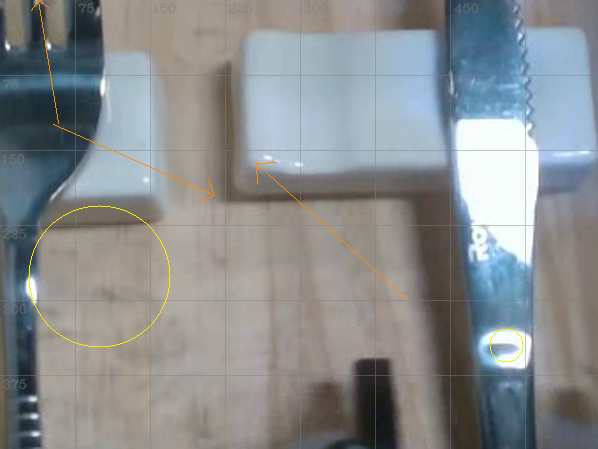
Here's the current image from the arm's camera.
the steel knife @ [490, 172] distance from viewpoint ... 218 millimetres
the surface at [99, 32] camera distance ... 213 millimetres
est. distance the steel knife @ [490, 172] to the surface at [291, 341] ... 54 millimetres
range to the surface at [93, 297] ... 222 millimetres
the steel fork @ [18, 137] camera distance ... 208 millimetres
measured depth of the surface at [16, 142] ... 208 millimetres
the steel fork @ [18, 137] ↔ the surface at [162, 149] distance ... 29 millimetres
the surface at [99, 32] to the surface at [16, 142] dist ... 28 millimetres
